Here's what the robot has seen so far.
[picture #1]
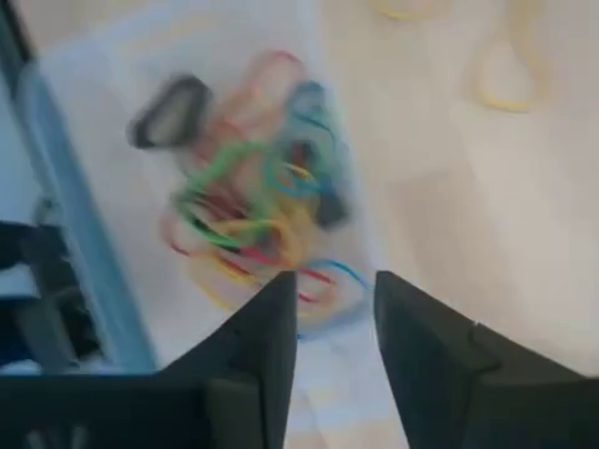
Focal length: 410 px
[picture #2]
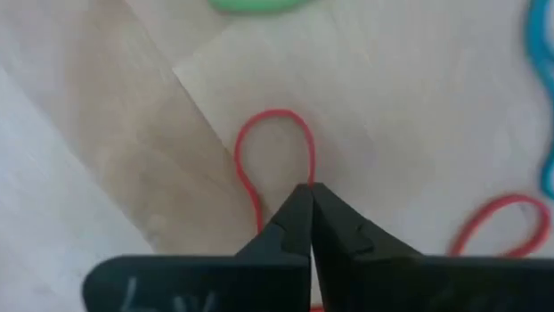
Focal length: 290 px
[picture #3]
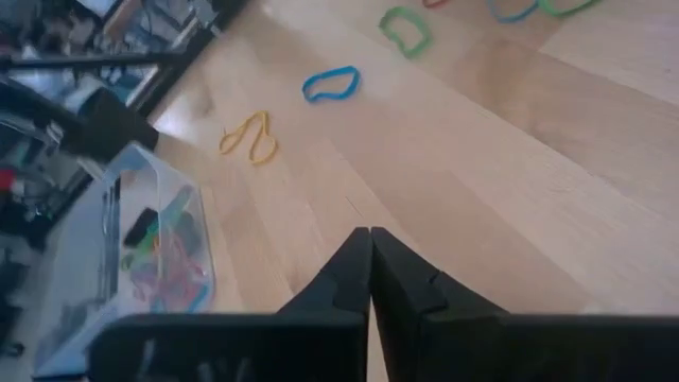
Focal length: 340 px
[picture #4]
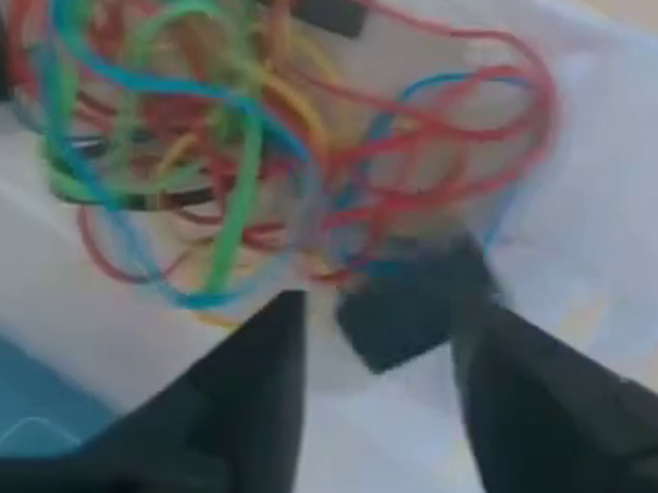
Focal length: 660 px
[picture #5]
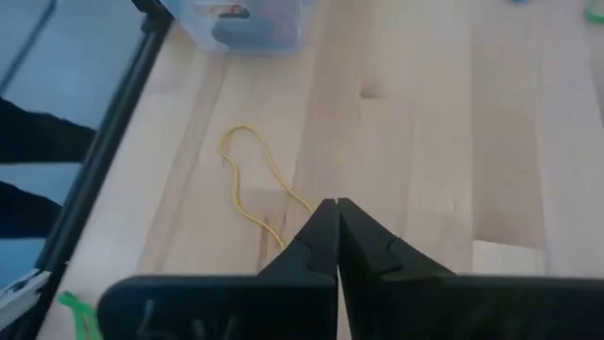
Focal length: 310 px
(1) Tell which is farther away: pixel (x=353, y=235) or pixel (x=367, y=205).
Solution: Pixel (x=367, y=205)
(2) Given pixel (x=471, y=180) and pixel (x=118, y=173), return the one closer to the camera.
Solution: Pixel (x=471, y=180)
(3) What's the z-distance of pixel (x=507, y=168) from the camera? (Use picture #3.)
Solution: 7.9in
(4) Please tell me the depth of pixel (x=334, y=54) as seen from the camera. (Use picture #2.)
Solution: 4.1in
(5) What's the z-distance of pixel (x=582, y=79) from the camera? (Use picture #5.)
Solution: 10.1in
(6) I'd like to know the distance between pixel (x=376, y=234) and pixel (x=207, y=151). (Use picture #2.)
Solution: 2.6in
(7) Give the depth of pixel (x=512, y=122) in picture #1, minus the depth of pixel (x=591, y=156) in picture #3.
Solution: 1.9in
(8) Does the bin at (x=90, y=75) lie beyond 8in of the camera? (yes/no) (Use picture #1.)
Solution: Yes
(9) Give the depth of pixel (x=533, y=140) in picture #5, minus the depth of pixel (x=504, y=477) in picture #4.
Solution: 6.2in
